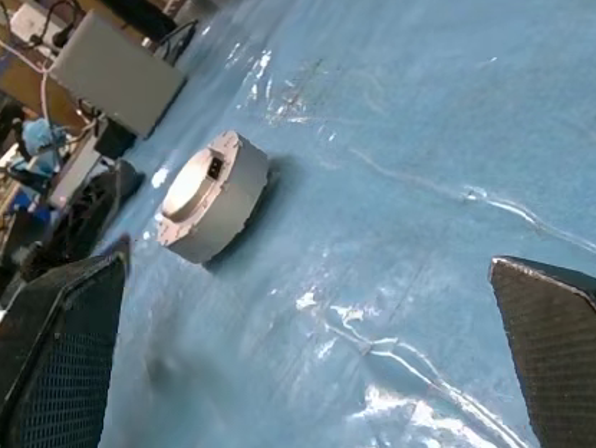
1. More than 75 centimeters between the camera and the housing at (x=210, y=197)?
nope
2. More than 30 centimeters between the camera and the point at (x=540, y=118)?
nope
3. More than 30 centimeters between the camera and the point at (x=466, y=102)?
nope
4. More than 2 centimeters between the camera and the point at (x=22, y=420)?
yep
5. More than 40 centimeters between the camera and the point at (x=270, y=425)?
nope
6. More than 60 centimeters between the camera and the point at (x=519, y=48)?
nope
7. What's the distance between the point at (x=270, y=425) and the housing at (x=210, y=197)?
14.7 centimeters
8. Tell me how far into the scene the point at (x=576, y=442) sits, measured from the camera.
8.2 centimeters
